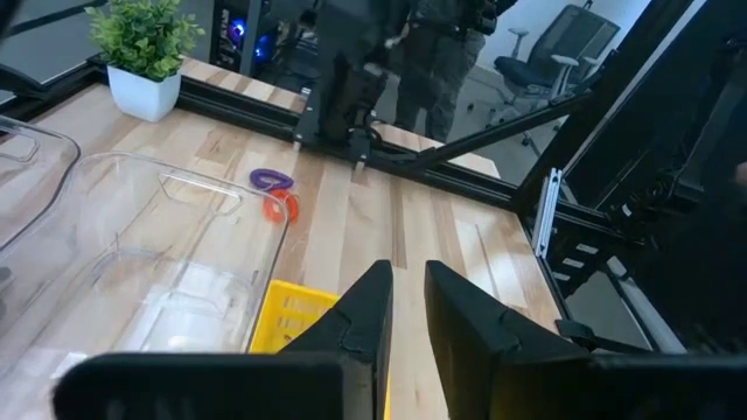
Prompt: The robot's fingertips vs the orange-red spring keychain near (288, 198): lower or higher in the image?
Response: lower

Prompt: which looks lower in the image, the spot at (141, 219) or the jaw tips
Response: the jaw tips

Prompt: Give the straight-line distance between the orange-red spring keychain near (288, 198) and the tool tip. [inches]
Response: 16.5

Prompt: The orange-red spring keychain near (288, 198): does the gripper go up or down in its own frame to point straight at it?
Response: down

